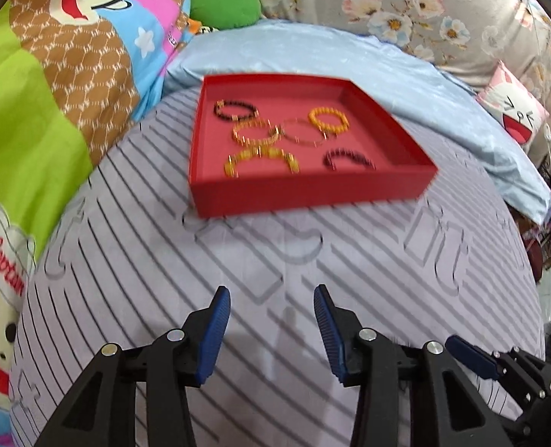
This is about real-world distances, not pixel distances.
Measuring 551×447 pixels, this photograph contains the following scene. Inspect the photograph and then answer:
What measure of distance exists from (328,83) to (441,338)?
38.6 centimetres

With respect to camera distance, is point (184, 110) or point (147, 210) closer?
point (147, 210)

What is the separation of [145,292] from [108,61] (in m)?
0.322

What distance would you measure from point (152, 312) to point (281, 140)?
0.232 metres

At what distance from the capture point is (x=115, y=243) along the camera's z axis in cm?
17.2

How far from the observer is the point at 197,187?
161mm

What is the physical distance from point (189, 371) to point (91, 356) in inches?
5.34

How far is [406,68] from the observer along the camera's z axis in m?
0.619

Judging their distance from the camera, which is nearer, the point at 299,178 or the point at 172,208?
the point at 299,178

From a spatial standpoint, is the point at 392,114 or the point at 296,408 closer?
the point at 296,408

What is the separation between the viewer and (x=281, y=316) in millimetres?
156

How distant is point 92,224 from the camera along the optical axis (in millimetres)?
180

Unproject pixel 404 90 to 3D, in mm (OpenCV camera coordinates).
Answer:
(294, -305, 410)

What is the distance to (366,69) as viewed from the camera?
0.450 metres

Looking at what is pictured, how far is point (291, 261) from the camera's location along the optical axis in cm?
18.2

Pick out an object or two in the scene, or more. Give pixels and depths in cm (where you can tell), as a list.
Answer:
- dark beaded bracelet (234, 110)
- grey striped bedsheet (126, 272): 16.0 cm
- shallow red tray (300, 199): 19.9 cm
- orange beaded bracelet (328, 119)
- pale blue blanket (457, 108)
- cartoon-print quilt (43, 108)

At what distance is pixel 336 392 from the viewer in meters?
0.126

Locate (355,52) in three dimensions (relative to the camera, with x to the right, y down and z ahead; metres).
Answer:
(0.258, -0.550, 0.572)
